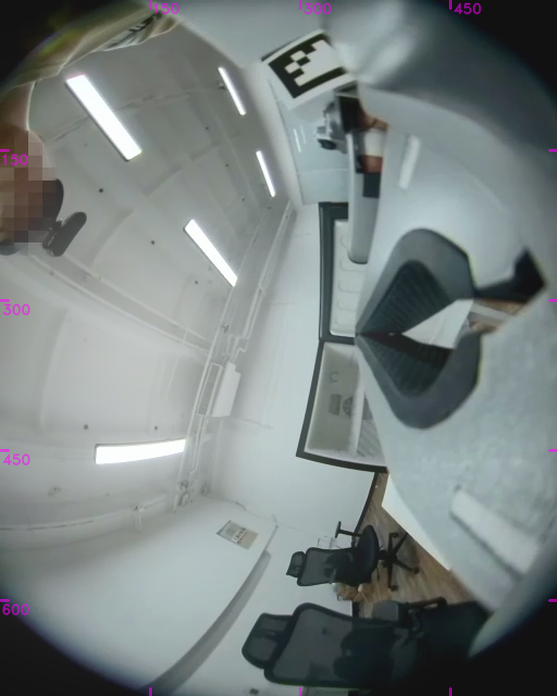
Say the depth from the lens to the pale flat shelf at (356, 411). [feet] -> 2ft
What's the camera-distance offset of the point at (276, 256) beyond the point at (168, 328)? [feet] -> 6ft
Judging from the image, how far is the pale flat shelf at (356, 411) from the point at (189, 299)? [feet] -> 10ft
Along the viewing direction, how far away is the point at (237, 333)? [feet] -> 11ft
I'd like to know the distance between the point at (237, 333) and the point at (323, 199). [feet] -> 17ft
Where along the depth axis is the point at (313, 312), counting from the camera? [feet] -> 11ft
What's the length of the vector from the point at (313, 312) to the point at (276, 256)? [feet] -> 7ft
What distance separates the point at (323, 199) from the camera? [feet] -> 14ft
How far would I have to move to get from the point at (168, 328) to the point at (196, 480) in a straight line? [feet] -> 9ft
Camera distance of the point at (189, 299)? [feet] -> 9ft
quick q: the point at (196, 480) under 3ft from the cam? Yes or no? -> No
